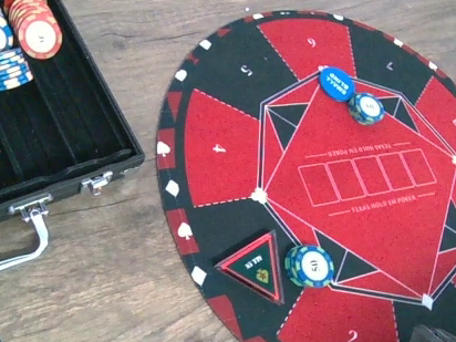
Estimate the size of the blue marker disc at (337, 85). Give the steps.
Actual size ~ 4.7 cm
Edges: (322, 70), (350, 97)
Apparent size = sqrt((350 - 322)**2 + (97 - 70)**2) = 39 px
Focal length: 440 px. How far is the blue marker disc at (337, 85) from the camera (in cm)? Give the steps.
Depth = focal length * actual size / apparent size = 440 * 4.7 / 39 = 53.0 cm
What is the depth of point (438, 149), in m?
0.540
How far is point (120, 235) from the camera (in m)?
0.373
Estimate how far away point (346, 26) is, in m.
0.582
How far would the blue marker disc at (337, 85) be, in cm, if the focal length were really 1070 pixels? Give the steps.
Depth = focal length * actual size / apparent size = 1070 * 4.7 / 39 = 128.9 cm
